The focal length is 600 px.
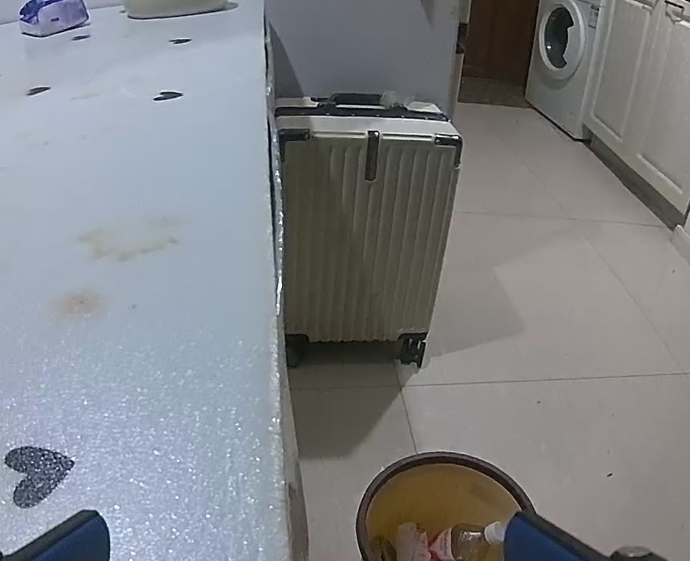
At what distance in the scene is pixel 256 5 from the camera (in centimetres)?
97.2

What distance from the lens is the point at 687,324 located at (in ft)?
5.14

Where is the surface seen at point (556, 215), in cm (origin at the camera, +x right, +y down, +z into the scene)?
(74.5, -24.5, 202.5)

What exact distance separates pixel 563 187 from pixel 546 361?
1.10 metres

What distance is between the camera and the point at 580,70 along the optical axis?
2555 millimetres

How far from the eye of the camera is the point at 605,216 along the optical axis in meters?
2.07

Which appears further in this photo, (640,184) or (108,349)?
(640,184)

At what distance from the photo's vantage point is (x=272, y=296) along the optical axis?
0.27 metres

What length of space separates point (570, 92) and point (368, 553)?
2.59 meters

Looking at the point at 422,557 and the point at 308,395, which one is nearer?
the point at 422,557

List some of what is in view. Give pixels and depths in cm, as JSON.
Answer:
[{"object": "small blue packet", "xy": [53, 11], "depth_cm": 81.9}, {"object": "trash bin", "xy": [435, 554], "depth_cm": 80.7}]

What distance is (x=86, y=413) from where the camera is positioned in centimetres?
20.2

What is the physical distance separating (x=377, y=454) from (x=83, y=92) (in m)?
0.85

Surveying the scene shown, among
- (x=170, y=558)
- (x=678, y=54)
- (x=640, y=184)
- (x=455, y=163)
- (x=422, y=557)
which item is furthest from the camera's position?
(x=640, y=184)

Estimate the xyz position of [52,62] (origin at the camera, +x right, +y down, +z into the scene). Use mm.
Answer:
(-364, -295, 668)

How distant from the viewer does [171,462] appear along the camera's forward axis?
187 millimetres

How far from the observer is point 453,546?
79.8cm

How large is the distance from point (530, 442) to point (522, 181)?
1.33 meters
